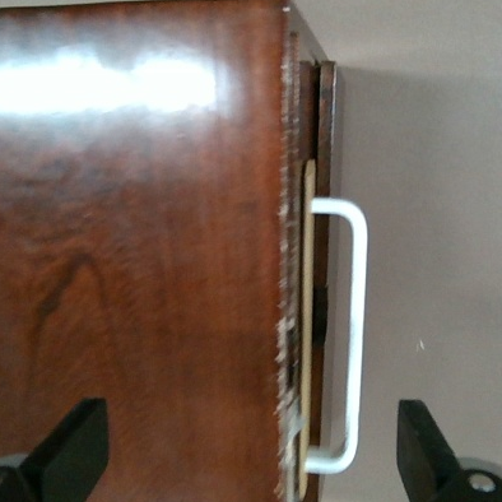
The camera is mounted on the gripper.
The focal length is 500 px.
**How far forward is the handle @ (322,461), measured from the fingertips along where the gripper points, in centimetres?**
12.5

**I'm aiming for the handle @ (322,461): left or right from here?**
right

